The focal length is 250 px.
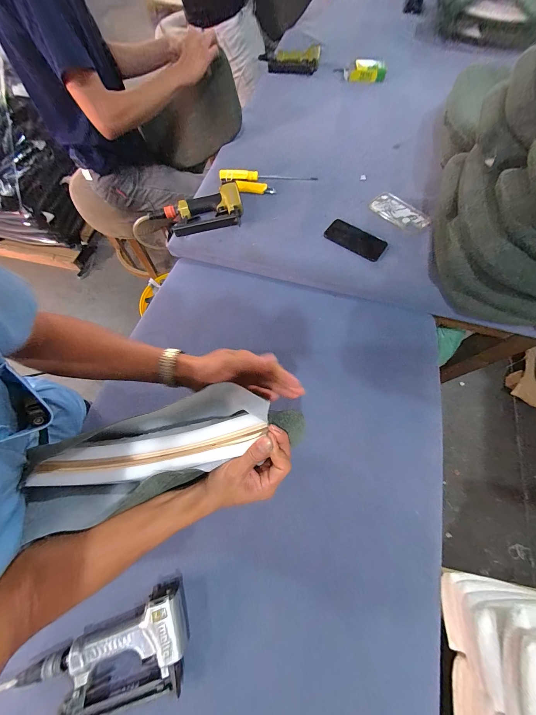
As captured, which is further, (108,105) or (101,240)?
(101,240)

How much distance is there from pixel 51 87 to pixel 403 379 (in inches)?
52.81

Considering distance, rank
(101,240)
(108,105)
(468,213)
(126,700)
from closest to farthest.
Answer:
(126,700)
(468,213)
(108,105)
(101,240)

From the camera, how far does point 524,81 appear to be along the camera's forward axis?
45.4 centimetres

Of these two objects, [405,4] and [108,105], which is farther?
[405,4]

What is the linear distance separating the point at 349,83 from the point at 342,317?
0.976 m

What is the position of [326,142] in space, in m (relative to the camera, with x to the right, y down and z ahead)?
(0.186, -0.686, 0.803)

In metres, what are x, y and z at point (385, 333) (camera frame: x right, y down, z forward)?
(0.282, -0.058, 0.604)

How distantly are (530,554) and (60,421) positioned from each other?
1787 mm

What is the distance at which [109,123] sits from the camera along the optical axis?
26.80 inches

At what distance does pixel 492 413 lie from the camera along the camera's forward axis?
1.275m

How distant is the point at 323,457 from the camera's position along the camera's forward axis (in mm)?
517

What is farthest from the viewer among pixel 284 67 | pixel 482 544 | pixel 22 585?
pixel 482 544

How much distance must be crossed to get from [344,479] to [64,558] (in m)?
0.448

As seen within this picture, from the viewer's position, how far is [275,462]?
31.4cm

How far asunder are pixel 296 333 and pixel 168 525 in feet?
1.487

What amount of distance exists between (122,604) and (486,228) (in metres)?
0.948

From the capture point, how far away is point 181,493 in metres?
0.333

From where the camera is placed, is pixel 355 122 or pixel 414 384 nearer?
pixel 414 384

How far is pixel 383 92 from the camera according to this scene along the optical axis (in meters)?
0.914

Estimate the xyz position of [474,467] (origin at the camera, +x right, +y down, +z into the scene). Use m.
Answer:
(0.986, 0.523, 1.199)

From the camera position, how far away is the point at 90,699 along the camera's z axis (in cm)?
38.1

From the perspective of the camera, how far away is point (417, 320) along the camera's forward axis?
0.607 meters
